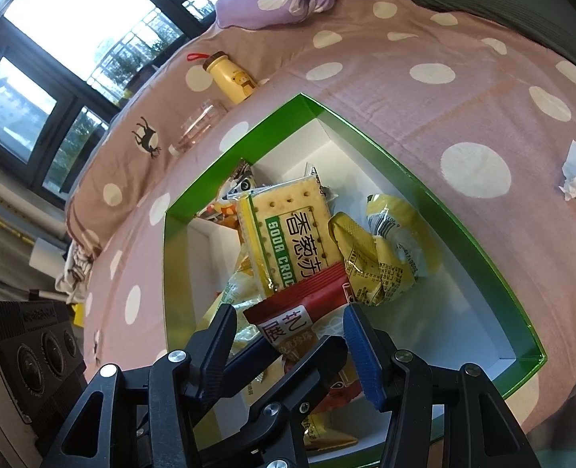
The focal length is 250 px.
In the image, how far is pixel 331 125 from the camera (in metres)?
0.210

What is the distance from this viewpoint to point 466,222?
0.516 ft

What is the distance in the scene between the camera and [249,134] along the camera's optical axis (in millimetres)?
239

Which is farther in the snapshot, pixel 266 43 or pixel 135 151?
pixel 135 151

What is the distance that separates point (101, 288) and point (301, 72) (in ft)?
2.252

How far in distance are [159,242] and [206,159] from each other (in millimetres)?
177

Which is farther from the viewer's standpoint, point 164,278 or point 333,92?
point 333,92

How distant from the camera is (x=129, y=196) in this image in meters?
0.606

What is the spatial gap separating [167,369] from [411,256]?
0.136 meters

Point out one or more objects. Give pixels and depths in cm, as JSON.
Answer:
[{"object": "dotted bed cover", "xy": [432, 72], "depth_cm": 25.1}, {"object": "yellow wrapper", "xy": [376, 260], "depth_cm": 13.8}, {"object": "soda cracker pack", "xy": [292, 232], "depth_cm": 15.6}, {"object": "green box", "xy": [472, 244], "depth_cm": 8.7}, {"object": "red packet", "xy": [304, 312], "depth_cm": 12.4}]

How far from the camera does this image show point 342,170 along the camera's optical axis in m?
0.241

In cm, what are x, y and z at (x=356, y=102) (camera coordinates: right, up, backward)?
(9.0, 17.8, -28.9)

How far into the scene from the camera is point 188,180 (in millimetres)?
436

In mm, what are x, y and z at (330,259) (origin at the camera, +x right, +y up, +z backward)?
(27, -16, -152)

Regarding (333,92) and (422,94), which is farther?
(333,92)

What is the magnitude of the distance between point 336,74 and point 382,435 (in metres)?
0.467

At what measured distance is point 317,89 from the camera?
347 millimetres

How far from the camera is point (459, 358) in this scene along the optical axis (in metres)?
0.117
